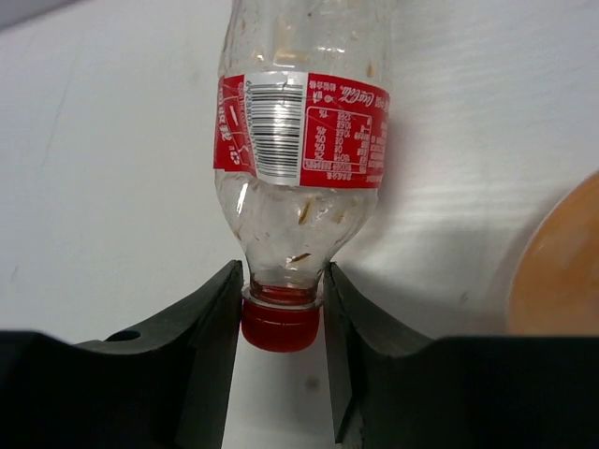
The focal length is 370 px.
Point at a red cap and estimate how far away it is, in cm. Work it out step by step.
Position in the image: (273, 329)
Edges: (242, 323), (316, 331)
Span in pixels = √((316 − 242)² + (331 − 323)²) = 74 px
Actual span ≈ 2.7 cm
Distance from the camera = focal length × actual span / span in pixels = 370 × 2.7 / 74 = 13.5 cm
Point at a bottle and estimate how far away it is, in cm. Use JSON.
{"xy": [302, 108], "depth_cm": 10.3}
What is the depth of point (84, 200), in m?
0.218
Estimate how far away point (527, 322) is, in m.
0.128
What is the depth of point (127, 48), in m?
0.211
